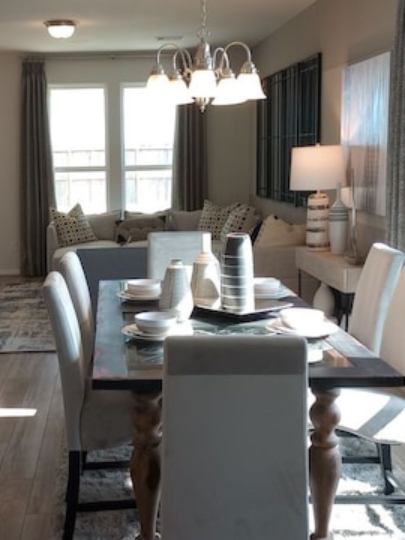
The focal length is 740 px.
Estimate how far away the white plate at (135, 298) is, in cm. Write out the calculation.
Opposite edges: (118, 295), (158, 300)
Real size ~ 19.0 cm
Size in the image = sqrt((158 - 118)**2 + (300 - 295)**2) = 40 px
Distance from the camera = focal length * real size / size in the image = 740 * 19.0 / 40 = 351.5 cm
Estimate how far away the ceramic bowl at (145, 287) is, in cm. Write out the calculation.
Opposite edges: (124, 288), (161, 288)
Real size ~ 17.6 cm
Size in the image = 161 - 124 = 37 px
Distance from the camera = focal length * real size / size in the image = 740 * 17.6 / 37 = 352.0 cm
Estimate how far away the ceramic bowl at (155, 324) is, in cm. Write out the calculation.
Opposite edges: (134, 322), (176, 322)
Real size ~ 15.5 cm
Size in the image = 176 - 134 = 42 px
Distance from the camera = focal length * real size / size in the image = 740 * 15.5 / 42 = 273.1 cm
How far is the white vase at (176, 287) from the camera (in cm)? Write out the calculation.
Opposite edges: (181, 260), (175, 315)
Real size ~ 21.5 cm
Size in the image = sqrt((181 - 175)**2 + (315 - 260)**2) = 55 px
Distance from the camera = focal length * real size / size in the image = 740 * 21.5 / 55 = 289.3 cm
